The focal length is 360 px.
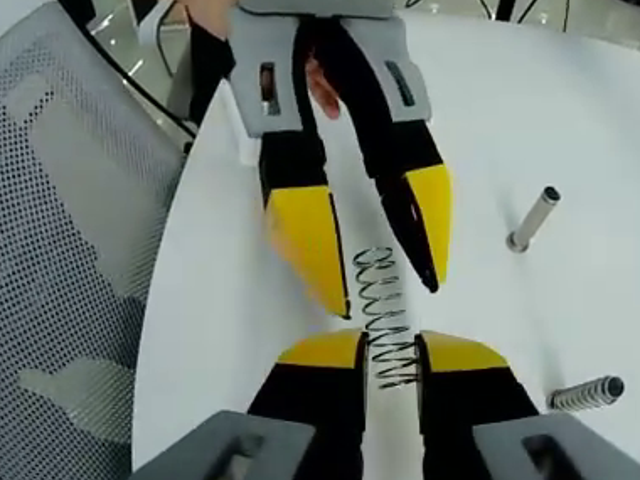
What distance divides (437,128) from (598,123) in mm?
212

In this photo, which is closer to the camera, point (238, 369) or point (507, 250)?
point (238, 369)

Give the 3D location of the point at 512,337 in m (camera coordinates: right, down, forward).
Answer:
(0.114, 0.063, 0.190)

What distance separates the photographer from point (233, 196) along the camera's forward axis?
25.8 cm

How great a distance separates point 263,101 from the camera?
0.436 ft

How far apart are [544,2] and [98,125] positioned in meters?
3.092

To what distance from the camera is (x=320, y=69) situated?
183 millimetres

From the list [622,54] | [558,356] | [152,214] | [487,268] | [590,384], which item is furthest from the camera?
[622,54]

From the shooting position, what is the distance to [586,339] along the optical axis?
0.593 ft

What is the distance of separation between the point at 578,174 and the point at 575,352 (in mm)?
173

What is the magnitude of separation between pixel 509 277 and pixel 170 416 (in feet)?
0.748

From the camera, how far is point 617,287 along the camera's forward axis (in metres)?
0.197

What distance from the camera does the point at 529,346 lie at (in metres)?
0.185

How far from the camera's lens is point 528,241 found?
21.4cm

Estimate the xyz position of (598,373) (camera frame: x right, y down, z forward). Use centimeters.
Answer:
(17.1, 9.5, 16.7)

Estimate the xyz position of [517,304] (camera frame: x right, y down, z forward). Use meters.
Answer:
(0.124, 0.045, 0.201)

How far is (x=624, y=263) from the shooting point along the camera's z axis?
8.11 inches

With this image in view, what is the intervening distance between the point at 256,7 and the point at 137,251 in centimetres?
19.6

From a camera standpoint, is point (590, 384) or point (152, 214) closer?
point (590, 384)

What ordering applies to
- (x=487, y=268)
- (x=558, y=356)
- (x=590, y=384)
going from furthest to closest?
1. (x=487, y=268)
2. (x=558, y=356)
3. (x=590, y=384)

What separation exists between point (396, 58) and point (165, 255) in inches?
7.53

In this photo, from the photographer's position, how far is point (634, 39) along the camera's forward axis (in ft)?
5.651

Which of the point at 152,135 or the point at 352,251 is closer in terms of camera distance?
the point at 352,251
